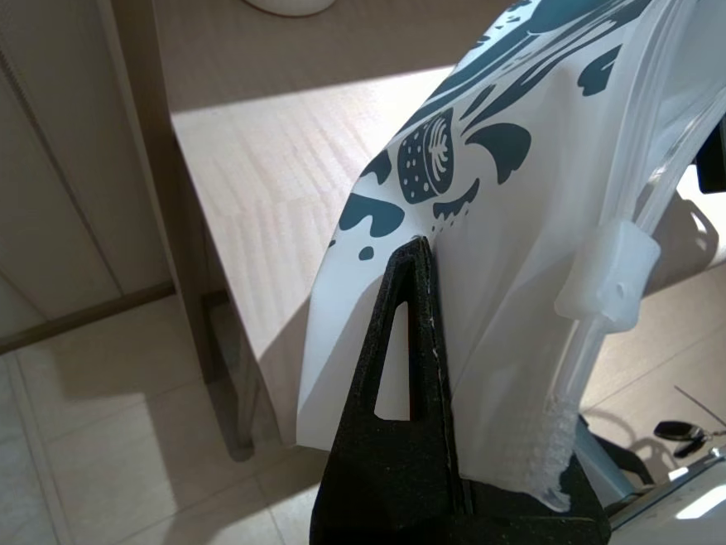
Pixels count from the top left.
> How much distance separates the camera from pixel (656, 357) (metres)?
approx. 1.299 metres
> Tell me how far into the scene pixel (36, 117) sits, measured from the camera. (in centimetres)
approx. 54.0 centimetres
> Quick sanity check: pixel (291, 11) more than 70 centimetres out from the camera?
no
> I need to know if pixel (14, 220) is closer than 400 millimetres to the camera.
no
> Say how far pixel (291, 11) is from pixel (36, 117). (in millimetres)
approx. 315 millimetres
